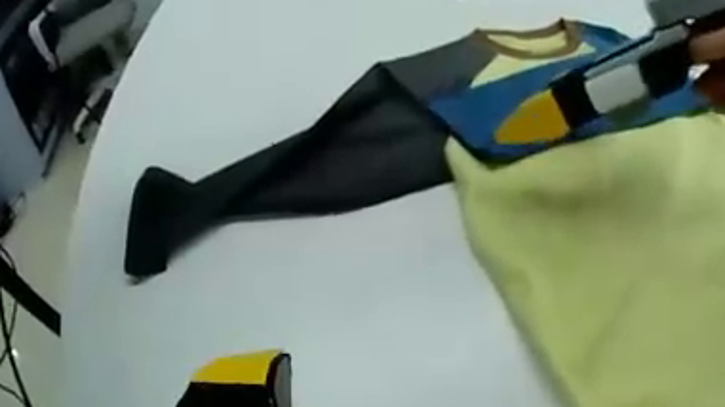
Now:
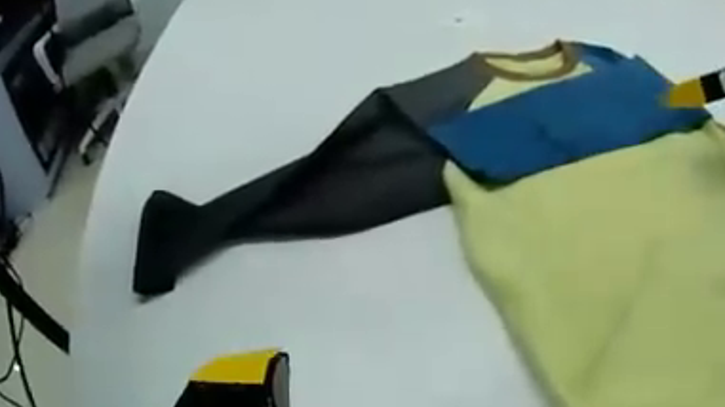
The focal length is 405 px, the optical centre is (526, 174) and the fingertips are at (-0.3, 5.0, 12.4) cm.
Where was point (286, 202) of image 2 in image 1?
[287, 177]
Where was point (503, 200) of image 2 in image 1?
[506, 179]
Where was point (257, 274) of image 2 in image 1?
[254, 254]
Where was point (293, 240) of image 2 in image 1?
[292, 218]
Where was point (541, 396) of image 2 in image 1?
[542, 379]
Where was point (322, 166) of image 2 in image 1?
[322, 141]
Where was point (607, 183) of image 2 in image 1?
[611, 165]
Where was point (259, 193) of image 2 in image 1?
[256, 168]
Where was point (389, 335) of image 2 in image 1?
[389, 317]
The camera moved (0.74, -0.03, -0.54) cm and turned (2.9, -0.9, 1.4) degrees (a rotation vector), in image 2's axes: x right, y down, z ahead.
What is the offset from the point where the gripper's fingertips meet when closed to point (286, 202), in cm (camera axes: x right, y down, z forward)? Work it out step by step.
Match in image 1: (287, 177)
Lens distortion: too large to triangulate
Depth ≈ 25.4 cm
Right of the camera ≈ -17.3 cm
Down from the camera ≈ 2.0 cm
Offset = (right, down, depth) - fingertips = (-17.3, 2.0, 25.4) - (-0.3, 5.0, 12.4) = (-17.0, -3.0, 13.0) cm
Between the fingers? no
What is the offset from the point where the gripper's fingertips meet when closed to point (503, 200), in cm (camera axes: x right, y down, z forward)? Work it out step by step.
Match in image 1: (506, 179)
Lens distortion: small
With the camera's turn undone = (506, 179) rotated by (-2.9, 0.9, -1.4) degrees = (513, 200)
Disparity in x = 513 - 503 = 10 px
Pixels from centre = 513 - 526 = -13 px
Depth = (focal length · move right - pixels from centre · move ahead) / disparity = (405 · 0.74 - (-13) · (-0.54)) / 10 = (299.7 - 7.02) / 10 = 292.68 / 10 = 29.3 cm
Right of the camera = (x - centre x) · depth / focal length = (503 - 526) · 29.3 / 405 = -1.7 cm
Down from the camera = (y - centre y) · depth / focal length = (200 - 174) · 29.3 / 405 = 1.9 cm
Offset = (right, down, depth) - fingertips = (-1.7, 1.9, 29.3) - (-0.3, 5.0, 12.4) = (-1.4, -3.1, 16.9) cm
Between the fingers? no
